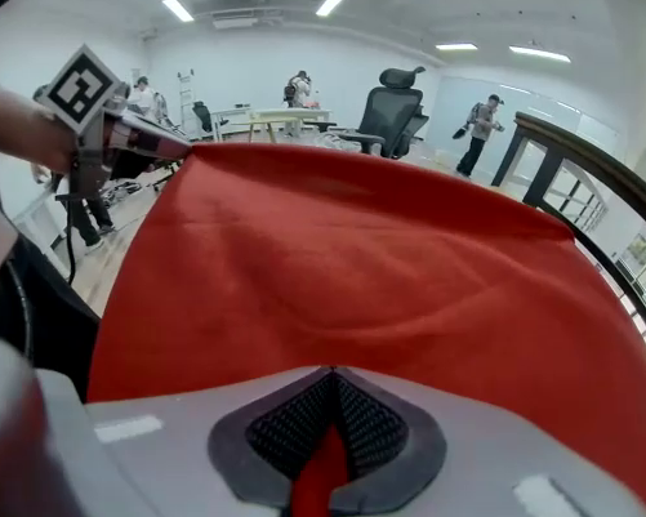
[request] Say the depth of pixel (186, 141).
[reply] approx. 215mm
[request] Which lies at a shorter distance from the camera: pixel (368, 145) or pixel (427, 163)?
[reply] pixel (368, 145)
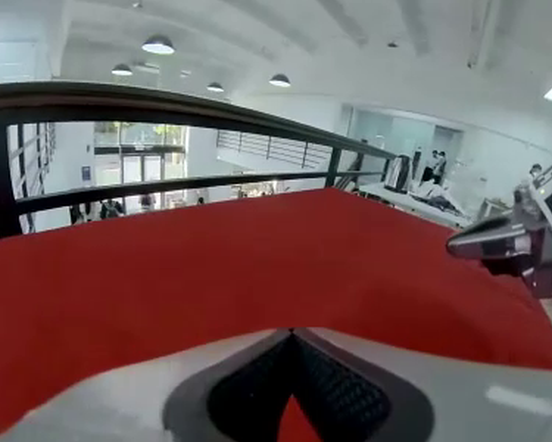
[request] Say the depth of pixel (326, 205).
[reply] approx. 745mm
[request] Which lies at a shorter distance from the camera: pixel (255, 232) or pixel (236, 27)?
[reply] pixel (255, 232)
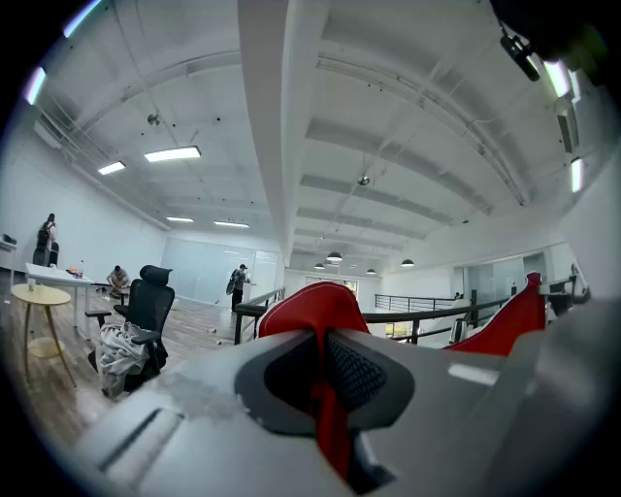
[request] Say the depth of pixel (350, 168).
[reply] approx. 2976mm
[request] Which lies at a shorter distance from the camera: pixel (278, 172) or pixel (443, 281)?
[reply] pixel (278, 172)
